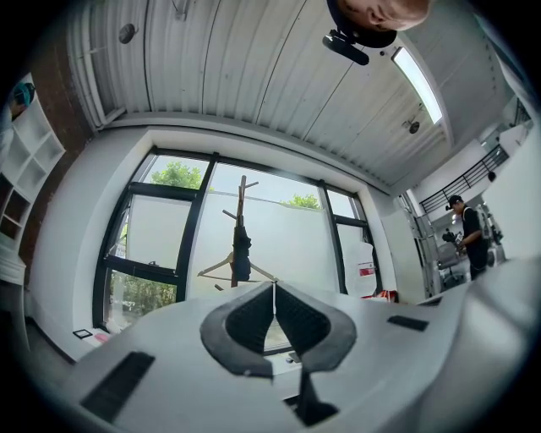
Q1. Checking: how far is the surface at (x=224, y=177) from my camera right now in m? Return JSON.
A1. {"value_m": 1.52}

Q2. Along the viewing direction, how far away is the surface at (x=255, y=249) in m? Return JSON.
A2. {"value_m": 1.26}

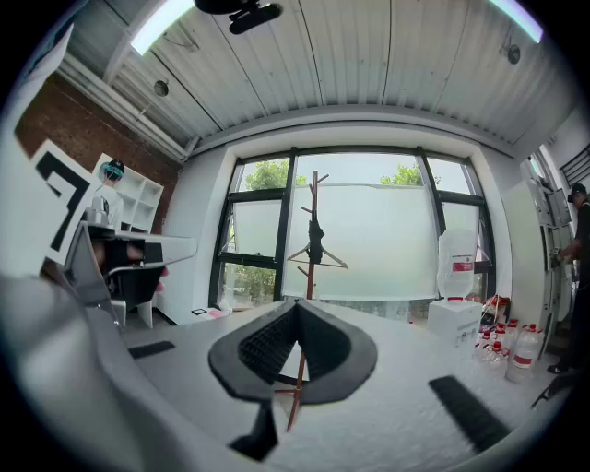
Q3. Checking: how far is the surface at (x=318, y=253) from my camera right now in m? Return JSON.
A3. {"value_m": 0.74}

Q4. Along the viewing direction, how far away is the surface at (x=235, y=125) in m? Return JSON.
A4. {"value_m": 1.65}

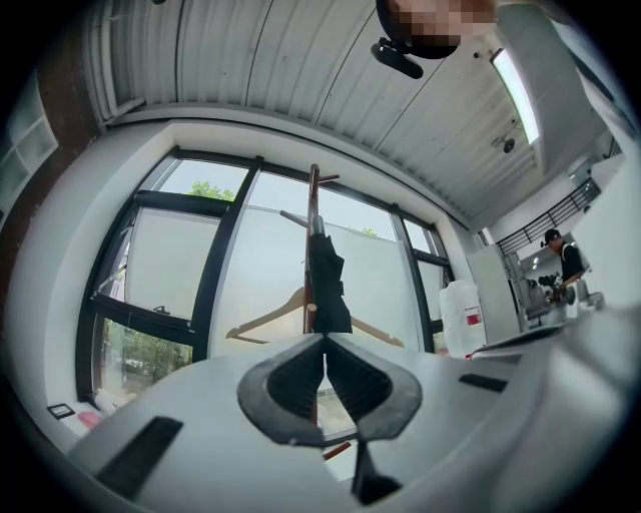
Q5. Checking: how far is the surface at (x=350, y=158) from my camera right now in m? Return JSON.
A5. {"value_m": 1.33}

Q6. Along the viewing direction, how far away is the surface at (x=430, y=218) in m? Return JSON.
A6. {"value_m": 1.97}

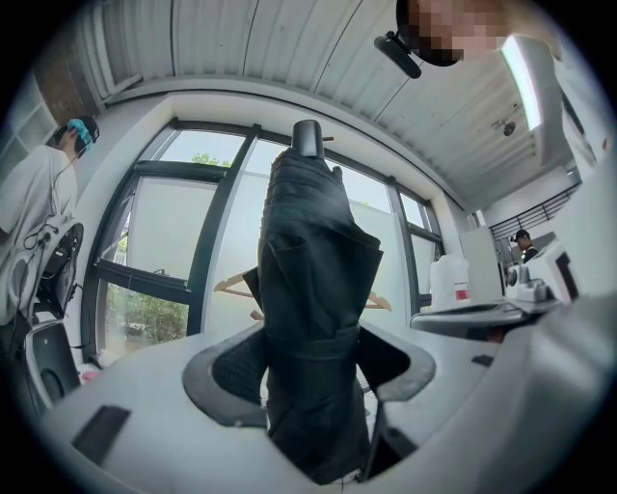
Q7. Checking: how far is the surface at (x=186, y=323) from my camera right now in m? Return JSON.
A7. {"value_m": 0.60}

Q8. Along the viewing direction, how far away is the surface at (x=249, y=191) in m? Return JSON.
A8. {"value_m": 1.00}

